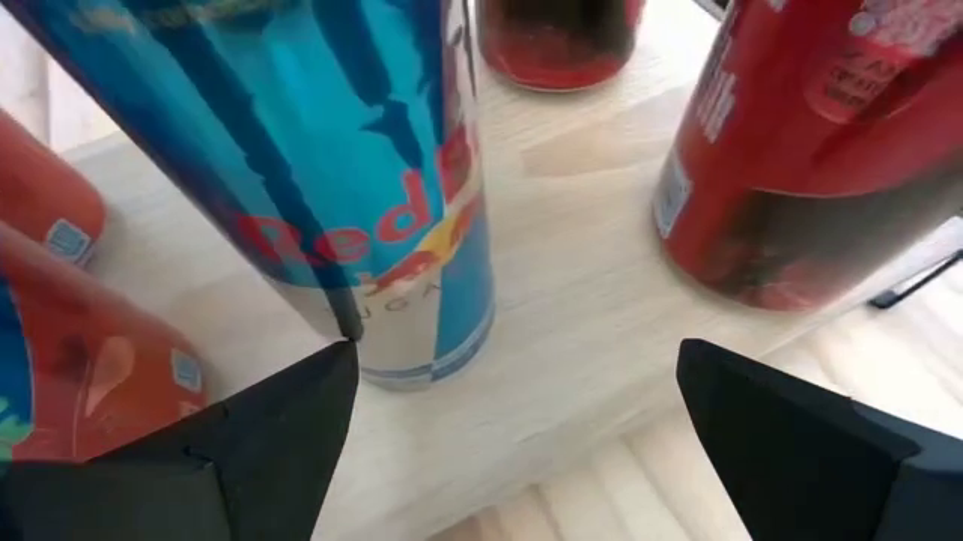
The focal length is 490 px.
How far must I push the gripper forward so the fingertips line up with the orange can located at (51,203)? roughly 0.064 meters
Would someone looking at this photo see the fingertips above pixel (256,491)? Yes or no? yes
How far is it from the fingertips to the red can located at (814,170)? roughly 0.071 meters
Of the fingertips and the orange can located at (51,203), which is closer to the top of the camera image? the orange can located at (51,203)
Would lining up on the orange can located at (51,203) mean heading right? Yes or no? no
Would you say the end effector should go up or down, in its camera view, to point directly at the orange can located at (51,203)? up
